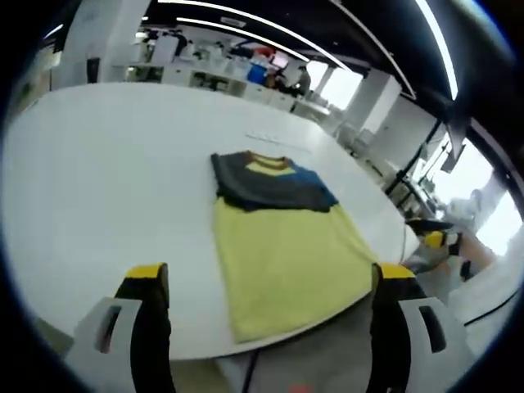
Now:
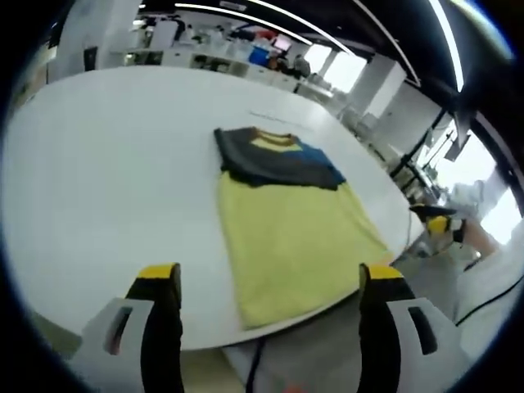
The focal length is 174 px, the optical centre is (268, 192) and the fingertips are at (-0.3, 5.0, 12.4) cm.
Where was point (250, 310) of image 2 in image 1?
[243, 325]
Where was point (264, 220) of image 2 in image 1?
[256, 243]
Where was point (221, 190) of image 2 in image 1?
[216, 214]
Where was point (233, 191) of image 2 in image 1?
[228, 215]
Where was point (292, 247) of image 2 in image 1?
[285, 269]
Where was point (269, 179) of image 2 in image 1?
[262, 204]
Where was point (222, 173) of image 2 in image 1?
[217, 198]
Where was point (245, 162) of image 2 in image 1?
[239, 188]
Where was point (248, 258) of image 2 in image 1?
[242, 278]
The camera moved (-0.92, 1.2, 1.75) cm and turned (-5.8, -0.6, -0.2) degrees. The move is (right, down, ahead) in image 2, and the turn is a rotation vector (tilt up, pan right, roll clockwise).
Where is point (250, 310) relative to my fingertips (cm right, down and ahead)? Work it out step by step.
Same point in image 1: (243, 325)
Lens distortion: too large to triangulate
Estimated depth: about 16.8 cm
Right of the camera: about -2.2 cm
Down from the camera: about 13.7 cm
Offset = (right, down, depth) - fingertips = (-2.2, 13.7, 16.8) - (-0.3, 5.0, 12.4) = (-1.9, 8.7, 4.4) cm
Between the fingers? no
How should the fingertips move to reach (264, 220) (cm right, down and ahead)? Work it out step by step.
Same point in image 1: (256, 243)
Lens distortion: small
Corrected for the turn = (256, 243) rotated by (5.8, 0.6, 0.2) degrees = (258, 224)
Shift in x = 258 - 264 = -6 px, too small to triangulate
Estimated depth: about 26.7 cm
Right of the camera: about -0.8 cm
Down from the camera: about 4.4 cm
Offset = (right, down, depth) - fingertips = (-0.8, 4.4, 26.7) - (-0.3, 5.0, 12.4) = (-0.5, -0.6, 14.3) cm
Between the fingers? no
